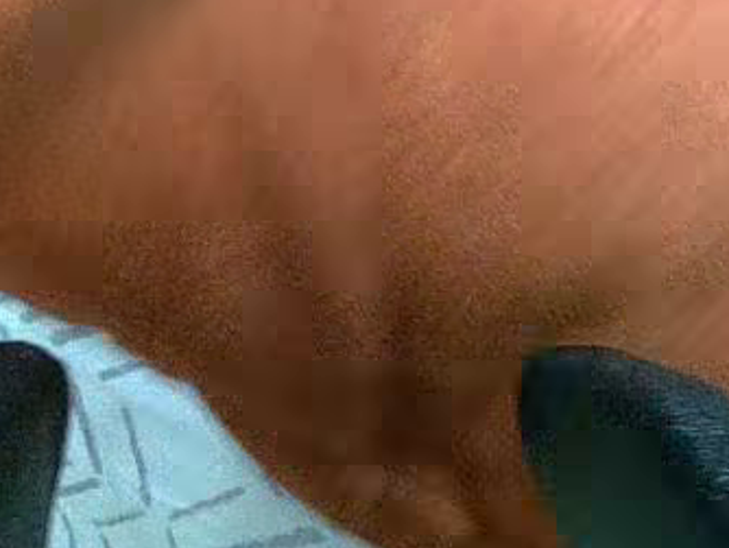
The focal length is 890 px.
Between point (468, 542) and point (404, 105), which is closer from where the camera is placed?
point (404, 105)

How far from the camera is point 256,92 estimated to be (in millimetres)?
108

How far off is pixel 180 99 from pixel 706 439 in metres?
0.071

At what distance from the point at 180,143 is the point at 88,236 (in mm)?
19

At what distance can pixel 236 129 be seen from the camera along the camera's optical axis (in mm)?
109

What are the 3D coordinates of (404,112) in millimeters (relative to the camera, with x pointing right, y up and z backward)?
(4, 18, -103)

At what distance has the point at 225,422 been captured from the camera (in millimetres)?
135

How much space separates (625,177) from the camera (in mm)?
100

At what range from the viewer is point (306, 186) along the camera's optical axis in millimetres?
107

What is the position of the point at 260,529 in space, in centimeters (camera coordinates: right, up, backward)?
(-2.8, -6.9, -23.3)

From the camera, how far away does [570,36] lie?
0.331ft

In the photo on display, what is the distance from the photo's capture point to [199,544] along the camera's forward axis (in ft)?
0.822

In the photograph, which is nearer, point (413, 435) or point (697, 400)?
point (697, 400)

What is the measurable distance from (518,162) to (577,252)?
0.012m

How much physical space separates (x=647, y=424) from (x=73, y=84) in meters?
0.080

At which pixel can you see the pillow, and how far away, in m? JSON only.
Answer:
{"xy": [417, 129], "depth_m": 0.102}

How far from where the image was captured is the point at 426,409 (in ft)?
0.398
